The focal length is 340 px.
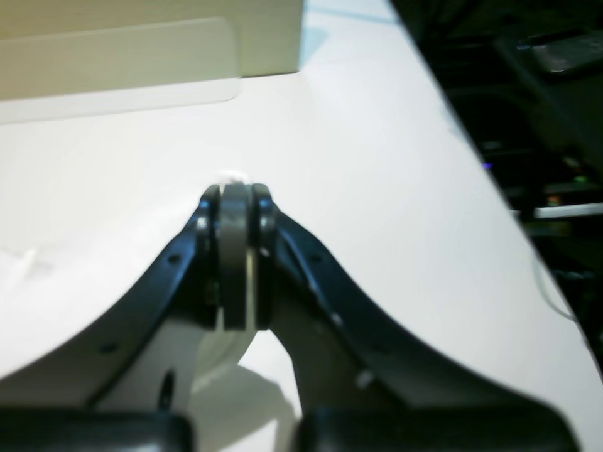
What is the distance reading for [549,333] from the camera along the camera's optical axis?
36.6cm

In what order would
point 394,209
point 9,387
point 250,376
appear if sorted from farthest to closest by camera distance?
point 394,209, point 250,376, point 9,387

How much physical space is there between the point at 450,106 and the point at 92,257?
0.556 metres

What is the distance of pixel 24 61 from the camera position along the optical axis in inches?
18.91

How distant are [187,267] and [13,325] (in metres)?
0.384

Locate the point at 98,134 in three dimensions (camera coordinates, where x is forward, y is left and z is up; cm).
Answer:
(49.1, 30.8, 13.9)

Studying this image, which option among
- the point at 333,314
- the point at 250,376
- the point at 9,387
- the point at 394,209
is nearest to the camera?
the point at 9,387

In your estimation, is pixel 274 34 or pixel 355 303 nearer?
pixel 355 303

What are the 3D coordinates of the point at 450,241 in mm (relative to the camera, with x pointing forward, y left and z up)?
(422, -171, -18)

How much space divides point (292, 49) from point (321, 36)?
14.7cm

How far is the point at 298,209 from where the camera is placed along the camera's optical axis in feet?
1.434

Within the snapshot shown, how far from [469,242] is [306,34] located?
1.667 ft

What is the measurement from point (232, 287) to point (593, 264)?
18.03 inches

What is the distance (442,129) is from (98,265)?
19.95 inches

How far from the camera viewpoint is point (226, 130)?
513 mm

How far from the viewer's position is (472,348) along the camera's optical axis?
13.85 inches

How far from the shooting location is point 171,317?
69mm

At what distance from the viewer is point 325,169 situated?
0.478m

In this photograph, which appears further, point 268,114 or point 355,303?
point 268,114

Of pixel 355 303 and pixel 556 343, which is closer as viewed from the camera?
pixel 355 303

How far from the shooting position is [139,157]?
473mm

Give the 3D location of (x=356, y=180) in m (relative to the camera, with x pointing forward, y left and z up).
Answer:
(0.469, -0.071, 0.061)

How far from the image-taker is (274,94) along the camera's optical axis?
0.567 meters
